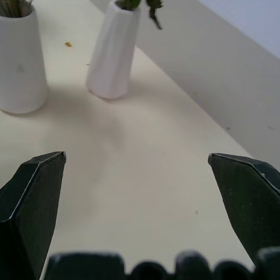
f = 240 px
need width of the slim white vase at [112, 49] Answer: 61 mm
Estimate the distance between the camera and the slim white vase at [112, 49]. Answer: 356 mm
